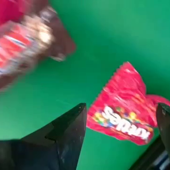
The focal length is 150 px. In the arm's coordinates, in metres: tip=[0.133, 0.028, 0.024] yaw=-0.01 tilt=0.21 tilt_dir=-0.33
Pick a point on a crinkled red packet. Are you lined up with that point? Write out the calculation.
Crinkled red packet: pixel (123, 112)
Spot straight below the gripper: (112, 90)
Offset right in the image ≈ 0.009 m
Offset up in the image ≈ -0.021 m
Image right, in the arm's axes = (cos(yaw), sin(yaw)) = (cos(-0.01), sin(-0.01)) = (1.000, -0.010)
Image up, in the arm's axes = (-sin(yaw), cos(yaw)) = (0.010, 1.000)
Move = offset right × image right + offset up × image up = 0.009 × (1.000, -0.010) + (-0.021) × (0.010, 1.000) = (0.009, -0.021) m
Goal = tip + move = (0.133, 0.028) + (0.009, -0.021) = (0.142, 0.007) m
Distance to move = √(0.009² + (-0.021)²) = 0.023 m
Lined up (within 0.02 m)? 0.023 ≥ 0.02, so no
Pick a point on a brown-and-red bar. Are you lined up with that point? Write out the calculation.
Brown-and-red bar: pixel (10, 47)
Spot straight below the gripper: (112, 90)
Offset right in the image ≈ -0.070 m
Offset up in the image ≈ 0.042 m
Image right, in the arm's axes = (cos(yaw), sin(yaw)) = (cos(-0.01), sin(-0.01)) = (1.000, -0.010)
Image up, in the arm's axes = (-sin(yaw), cos(yaw)) = (0.010, 1.000)
Move = offset right × image right + offset up × image up = -0.070 × (1.000, -0.010) + 0.042 × (0.010, 1.000) = (-0.070, 0.043) m
Goal = tip + move = (0.133, 0.028) + (-0.070, 0.043) = (0.063, 0.071) m
Distance to move = √((-0.070)² + 0.043²) = 0.082 m
Lined up (within 0.02 m)? 0.082 ≥ 0.02, so no
